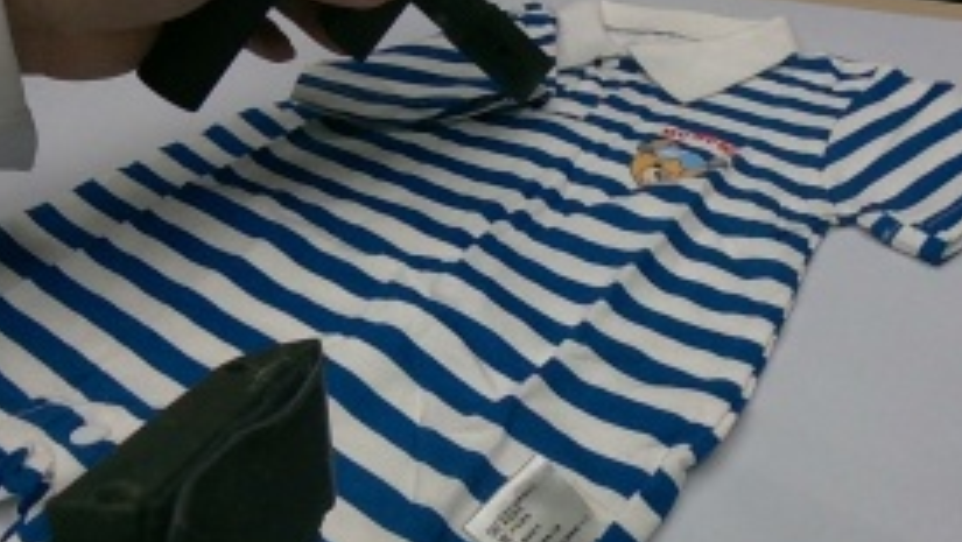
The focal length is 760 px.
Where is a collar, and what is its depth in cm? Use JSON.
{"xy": [697, 50], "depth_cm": 36.0}
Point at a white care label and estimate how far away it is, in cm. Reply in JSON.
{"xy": [533, 529], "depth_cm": 16.3}
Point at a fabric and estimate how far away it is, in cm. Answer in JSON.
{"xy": [540, 257], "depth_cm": 25.8}
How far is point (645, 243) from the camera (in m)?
0.254
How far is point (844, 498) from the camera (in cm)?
18.1
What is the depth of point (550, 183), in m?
0.291
